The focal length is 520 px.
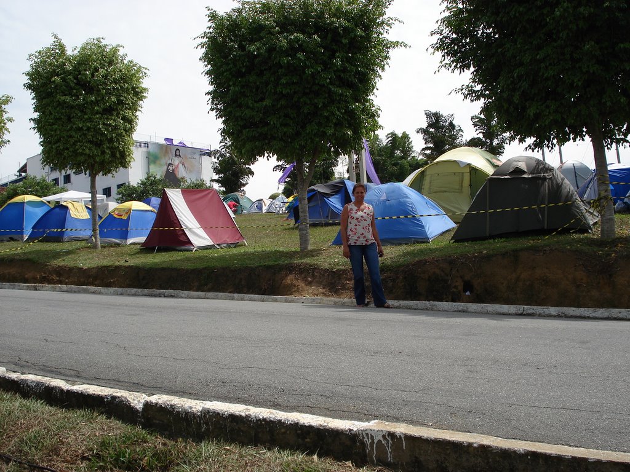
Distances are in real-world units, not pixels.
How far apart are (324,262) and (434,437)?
342 inches

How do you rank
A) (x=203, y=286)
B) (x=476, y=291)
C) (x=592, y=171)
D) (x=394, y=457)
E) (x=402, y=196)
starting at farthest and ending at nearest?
(x=592, y=171) > (x=402, y=196) > (x=203, y=286) > (x=476, y=291) > (x=394, y=457)

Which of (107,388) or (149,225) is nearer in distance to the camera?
(107,388)

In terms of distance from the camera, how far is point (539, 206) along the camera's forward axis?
12.1 m

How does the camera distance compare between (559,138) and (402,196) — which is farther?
(402,196)

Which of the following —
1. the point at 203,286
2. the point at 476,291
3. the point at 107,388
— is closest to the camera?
the point at 107,388

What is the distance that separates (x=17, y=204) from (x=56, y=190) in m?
36.1

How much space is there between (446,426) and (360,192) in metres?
5.74

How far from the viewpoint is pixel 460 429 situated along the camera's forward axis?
337 cm

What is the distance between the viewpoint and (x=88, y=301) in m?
10.7

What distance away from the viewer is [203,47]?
43.6 feet

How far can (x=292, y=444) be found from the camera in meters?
3.36

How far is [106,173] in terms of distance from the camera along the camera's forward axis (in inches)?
738

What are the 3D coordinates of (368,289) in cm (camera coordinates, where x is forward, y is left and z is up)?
(1022, -106, -106)

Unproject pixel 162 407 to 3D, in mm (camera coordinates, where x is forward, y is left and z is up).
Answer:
(3762, 1103, -1236)

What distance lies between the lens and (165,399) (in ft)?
12.7

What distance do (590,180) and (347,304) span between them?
12.6 metres

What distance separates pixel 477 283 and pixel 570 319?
2209mm

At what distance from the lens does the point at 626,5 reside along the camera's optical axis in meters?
9.20

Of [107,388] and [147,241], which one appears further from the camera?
[147,241]

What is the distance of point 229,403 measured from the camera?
387 centimetres

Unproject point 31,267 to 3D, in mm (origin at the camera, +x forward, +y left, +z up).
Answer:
(16406, 8936, -997)

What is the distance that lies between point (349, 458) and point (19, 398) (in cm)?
303
